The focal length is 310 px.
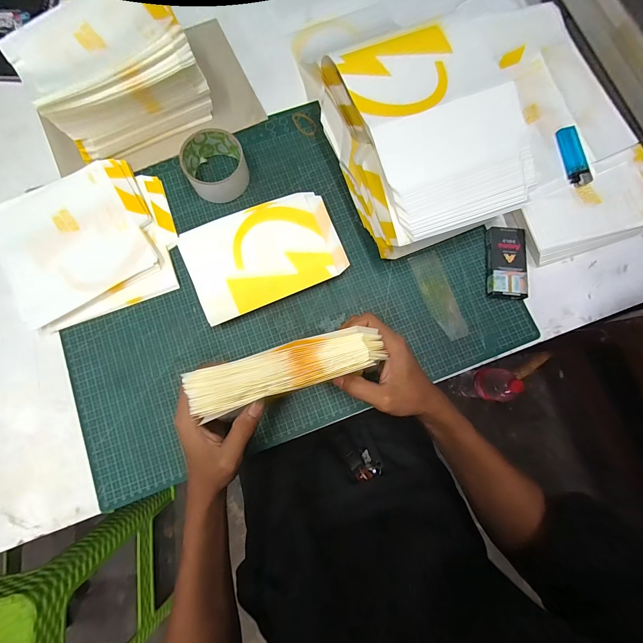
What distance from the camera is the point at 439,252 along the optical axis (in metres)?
0.443

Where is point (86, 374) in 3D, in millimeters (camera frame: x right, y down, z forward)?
(-300, 68, 395)

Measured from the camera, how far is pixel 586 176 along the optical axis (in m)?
0.424

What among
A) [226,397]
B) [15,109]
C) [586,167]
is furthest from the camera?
[15,109]

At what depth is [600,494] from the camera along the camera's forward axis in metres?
1.035

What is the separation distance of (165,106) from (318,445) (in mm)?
545

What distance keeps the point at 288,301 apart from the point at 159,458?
0.824ft

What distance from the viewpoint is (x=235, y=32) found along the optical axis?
1.674ft

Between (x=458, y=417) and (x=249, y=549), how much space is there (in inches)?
14.13

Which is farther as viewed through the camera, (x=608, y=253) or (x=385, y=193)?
(x=608, y=253)

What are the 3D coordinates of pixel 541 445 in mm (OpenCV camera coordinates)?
(769, 432, 1122)

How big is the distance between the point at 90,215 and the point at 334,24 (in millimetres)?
497

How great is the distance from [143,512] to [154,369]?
0.690 meters

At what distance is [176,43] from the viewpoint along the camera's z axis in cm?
37.4

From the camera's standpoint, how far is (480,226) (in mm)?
452

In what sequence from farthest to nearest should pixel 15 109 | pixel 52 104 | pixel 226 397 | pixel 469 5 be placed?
pixel 469 5
pixel 15 109
pixel 52 104
pixel 226 397

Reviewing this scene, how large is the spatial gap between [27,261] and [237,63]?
16.91 inches

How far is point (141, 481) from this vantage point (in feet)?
1.237

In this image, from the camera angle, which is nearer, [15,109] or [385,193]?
[385,193]

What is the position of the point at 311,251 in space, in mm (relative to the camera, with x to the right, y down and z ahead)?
(-13, -91, 402)

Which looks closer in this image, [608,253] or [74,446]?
[74,446]

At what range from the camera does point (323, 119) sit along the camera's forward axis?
430 millimetres

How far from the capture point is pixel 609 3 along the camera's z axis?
1.459 ft
